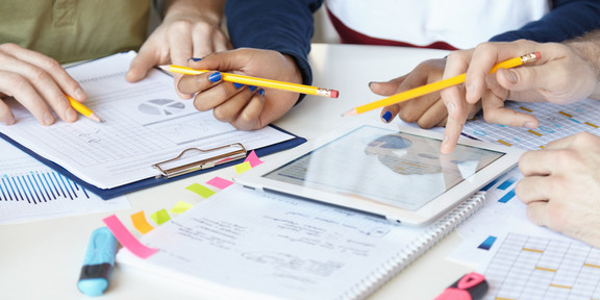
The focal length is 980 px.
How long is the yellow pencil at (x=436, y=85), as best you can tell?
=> That's around 192 mm.
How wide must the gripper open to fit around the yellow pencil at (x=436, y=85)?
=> 8 mm
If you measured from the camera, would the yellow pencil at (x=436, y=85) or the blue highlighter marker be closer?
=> The blue highlighter marker is closer to the camera.
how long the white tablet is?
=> I make the white tablet about 250 mm.
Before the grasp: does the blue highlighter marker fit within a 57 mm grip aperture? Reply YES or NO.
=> YES
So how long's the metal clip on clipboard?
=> Around 90 mm long.
